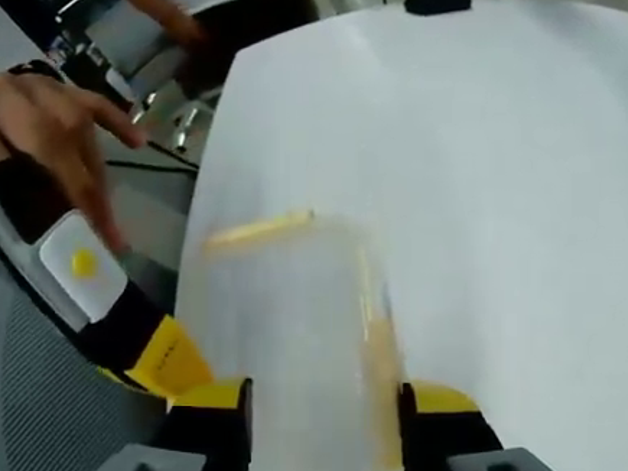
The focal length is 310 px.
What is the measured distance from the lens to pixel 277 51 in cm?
39.4

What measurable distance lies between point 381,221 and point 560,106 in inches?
8.55

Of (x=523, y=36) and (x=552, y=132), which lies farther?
(x=523, y=36)

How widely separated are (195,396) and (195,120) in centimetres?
191.1

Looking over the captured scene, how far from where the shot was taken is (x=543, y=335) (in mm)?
141

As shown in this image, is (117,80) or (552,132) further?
(117,80)

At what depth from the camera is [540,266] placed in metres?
0.159

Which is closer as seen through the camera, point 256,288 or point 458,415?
point 458,415

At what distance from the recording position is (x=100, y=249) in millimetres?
78

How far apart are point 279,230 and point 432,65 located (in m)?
0.236

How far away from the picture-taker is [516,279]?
163 mm

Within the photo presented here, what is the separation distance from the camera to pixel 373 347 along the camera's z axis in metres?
0.179

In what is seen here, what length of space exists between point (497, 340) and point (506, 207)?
9.3cm

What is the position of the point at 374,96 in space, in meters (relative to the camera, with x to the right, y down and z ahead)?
(0.059, -0.138, 0.277)

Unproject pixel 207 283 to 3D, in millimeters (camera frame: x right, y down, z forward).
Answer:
(-91, 40, 247)

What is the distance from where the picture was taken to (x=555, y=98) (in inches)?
8.07

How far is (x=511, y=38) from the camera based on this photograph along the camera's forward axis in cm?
25.9

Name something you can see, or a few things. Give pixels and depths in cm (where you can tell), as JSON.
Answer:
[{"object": "counter", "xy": [540, 187], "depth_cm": 18.0}, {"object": "mesh chair", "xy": [49, 403]}, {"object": "yellow latch", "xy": [259, 233], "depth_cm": 24.9}]
